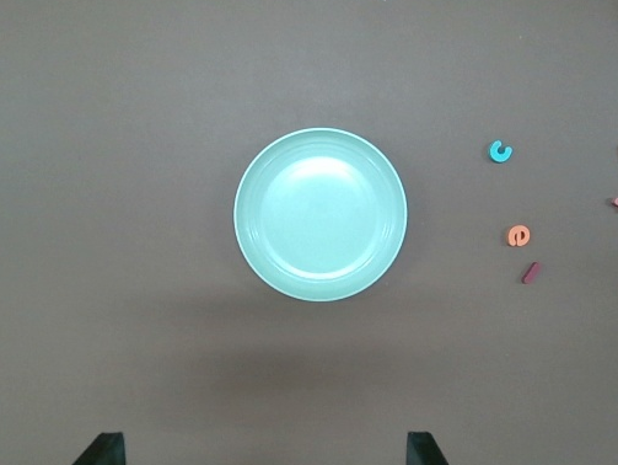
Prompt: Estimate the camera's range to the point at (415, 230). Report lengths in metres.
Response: about 0.572 m

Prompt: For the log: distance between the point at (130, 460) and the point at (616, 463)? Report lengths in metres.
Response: about 0.627 m

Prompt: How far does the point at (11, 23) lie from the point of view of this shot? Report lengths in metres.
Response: about 0.542 m

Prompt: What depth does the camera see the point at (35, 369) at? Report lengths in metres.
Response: about 0.577 m

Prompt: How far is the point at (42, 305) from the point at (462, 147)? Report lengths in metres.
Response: about 0.541 m

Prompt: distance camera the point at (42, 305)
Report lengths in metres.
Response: about 0.571 m

